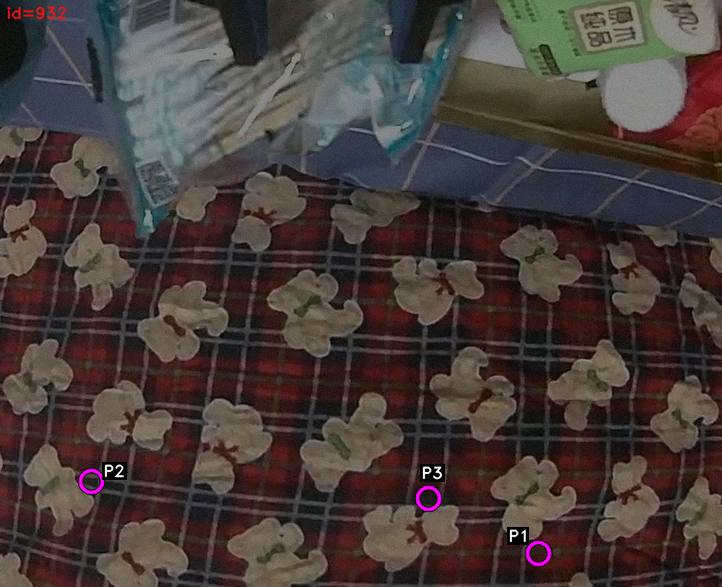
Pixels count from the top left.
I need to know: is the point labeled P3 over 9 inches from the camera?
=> Yep
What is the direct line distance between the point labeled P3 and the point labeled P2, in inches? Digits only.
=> 10.8
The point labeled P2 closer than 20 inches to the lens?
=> Yep
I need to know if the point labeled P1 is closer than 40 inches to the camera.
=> Yep
